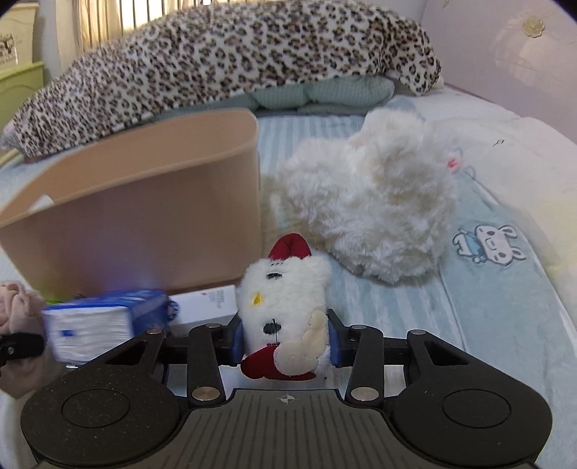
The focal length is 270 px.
[request] i need the depth for the spot at (443, 159)
[reply] About 16.6 centimetres.
[request] i need the depth for the spot at (325, 129)
[reply] About 54.5 centimetres.
[request] i need the depth for the spot at (65, 338)
[reply] About 11.3 centimetres.
[request] i need the depth for the spot at (287, 166)
[reply] About 23.3 centimetres.
[request] i need the depth for the spot at (425, 77)
[reply] About 54.3 centimetres.
[request] i need the depth for the spot at (354, 140)
[reply] About 28.0 centimetres.
[request] i need the depth for the spot at (69, 227)
[reply] About 15.2 centimetres.
